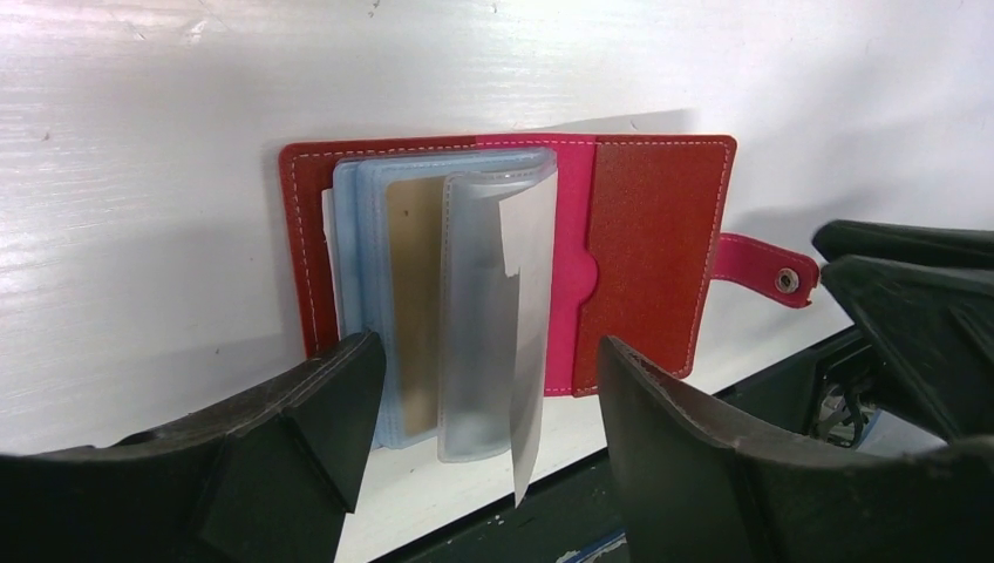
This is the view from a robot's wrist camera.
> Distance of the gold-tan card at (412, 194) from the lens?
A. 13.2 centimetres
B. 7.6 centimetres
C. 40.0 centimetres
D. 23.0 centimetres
A.
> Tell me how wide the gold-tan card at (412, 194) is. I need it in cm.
1.2 centimetres.
